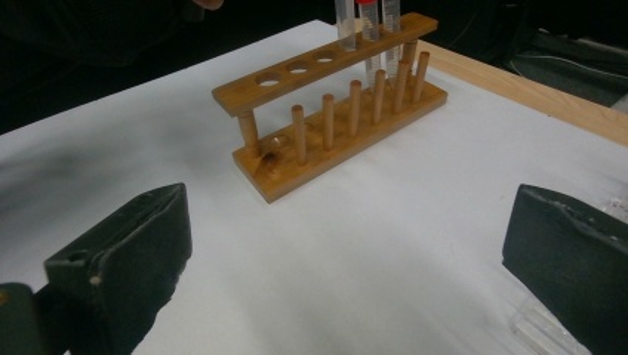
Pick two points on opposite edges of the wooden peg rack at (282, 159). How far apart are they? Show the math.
Physical size: about 19.2 cm
Opposite edges: (244, 144), (423, 74)
Apparent size = sqrt((423 - 244)^2 + (144 - 74)^2) = 192 px
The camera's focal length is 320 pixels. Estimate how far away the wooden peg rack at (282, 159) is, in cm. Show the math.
Depth = focal length * physical size / apparent size = 320 * 19.2 / 192 = 32.0 cm
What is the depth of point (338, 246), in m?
0.251
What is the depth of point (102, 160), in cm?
33.7
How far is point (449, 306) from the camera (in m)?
0.213
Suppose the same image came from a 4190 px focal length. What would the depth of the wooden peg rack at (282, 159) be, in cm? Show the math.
Depth = focal length * physical size / apparent size = 4190 * 19.2 / 192 = 419.0 cm
